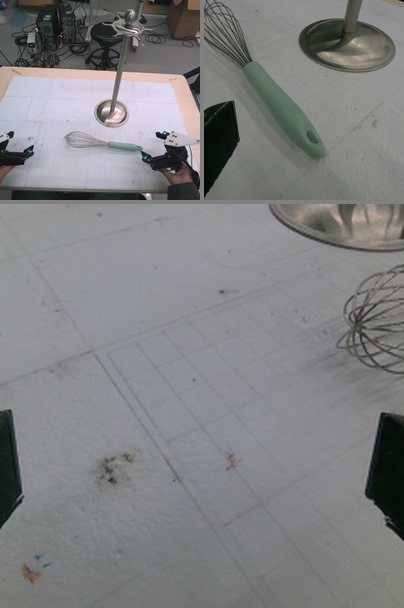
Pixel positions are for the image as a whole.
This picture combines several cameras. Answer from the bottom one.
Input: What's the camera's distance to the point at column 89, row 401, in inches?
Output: Its depth is about 7.5 inches.
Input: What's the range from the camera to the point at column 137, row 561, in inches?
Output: The camera is 5.7 inches from the point at column 137, row 561.
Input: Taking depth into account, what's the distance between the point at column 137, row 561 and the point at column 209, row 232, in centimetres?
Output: Straight line: 27.8 centimetres.
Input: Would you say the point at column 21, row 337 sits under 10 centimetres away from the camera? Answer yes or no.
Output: No.
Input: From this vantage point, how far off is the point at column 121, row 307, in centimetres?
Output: I'd say 24.3 centimetres.
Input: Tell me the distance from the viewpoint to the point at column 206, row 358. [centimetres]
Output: That's 22.1 centimetres.
